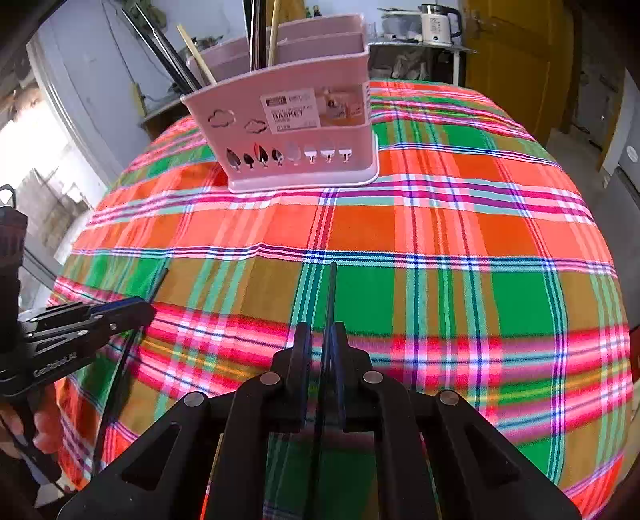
How far off is the black chopstick at [331, 296] from whoever took this picture?
14.3 cm

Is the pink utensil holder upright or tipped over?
The pink utensil holder is upright.

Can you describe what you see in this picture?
A table with a colourful plaid cloth holds a pink utensil caddy and thin black sticks, with black gripper jaws in the foreground, another gripper at the left, and a kettle on a shelf in the background.

